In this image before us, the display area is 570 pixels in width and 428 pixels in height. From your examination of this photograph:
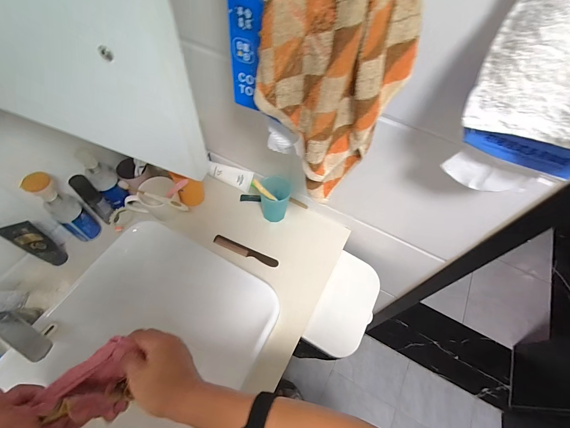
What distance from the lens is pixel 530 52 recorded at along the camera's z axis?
25.6 cm

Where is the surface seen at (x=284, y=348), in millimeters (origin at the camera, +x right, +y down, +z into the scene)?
(-1, 286, 601)

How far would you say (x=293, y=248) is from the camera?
0.721 meters

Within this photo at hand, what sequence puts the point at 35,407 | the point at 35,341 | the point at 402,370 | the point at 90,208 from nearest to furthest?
the point at 35,407, the point at 35,341, the point at 90,208, the point at 402,370

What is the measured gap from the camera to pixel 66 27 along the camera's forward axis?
0.411 m

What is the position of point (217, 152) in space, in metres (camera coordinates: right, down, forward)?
(-0.184, -0.169, 0.771)

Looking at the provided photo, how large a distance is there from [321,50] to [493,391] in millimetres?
1630

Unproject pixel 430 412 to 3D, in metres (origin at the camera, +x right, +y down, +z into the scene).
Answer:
(0.626, 0.852, 1.218)

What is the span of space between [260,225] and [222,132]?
0.848ft

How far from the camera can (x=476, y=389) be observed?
4.133 ft

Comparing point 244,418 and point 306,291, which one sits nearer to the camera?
point 244,418

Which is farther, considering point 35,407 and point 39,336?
point 39,336

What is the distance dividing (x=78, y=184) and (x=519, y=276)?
1925 mm

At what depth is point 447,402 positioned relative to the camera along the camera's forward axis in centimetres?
123.8

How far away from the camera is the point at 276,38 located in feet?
0.987

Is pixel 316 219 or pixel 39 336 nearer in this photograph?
pixel 39 336

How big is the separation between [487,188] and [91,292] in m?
0.747

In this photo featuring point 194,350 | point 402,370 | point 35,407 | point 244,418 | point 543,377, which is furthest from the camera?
point 543,377

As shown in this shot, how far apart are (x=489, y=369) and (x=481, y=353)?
0.067 m

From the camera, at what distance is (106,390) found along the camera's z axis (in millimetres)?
381

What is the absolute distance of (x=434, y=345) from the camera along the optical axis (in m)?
1.347

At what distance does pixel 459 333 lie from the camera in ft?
4.522

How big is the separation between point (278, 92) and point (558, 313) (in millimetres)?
2068
